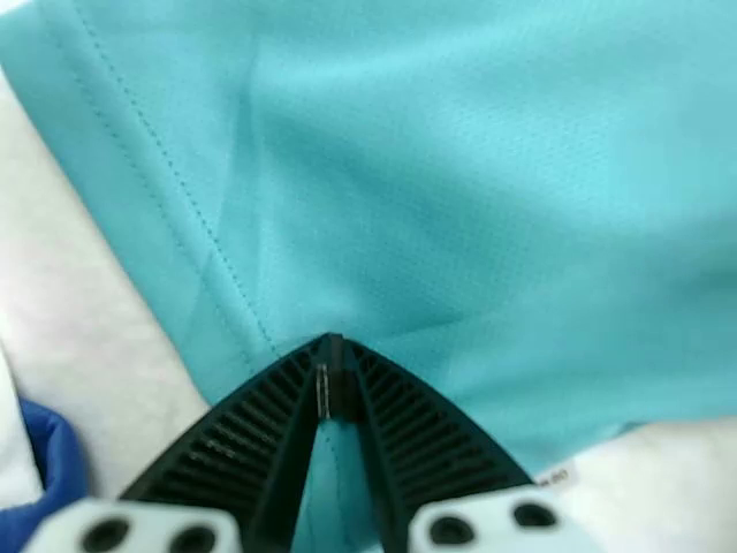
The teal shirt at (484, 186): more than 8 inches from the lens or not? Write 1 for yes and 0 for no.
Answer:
0
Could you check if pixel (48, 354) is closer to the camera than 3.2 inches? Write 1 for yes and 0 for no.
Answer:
0
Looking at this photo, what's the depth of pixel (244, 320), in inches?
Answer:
Approximately 4.7 inches.
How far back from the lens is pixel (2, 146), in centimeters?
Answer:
The camera is 12.4 centimeters from pixel (2, 146).
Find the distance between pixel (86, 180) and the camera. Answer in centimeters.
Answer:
That's 12.2 centimeters.
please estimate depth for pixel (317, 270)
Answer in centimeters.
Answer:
It's about 11.8 centimeters away.
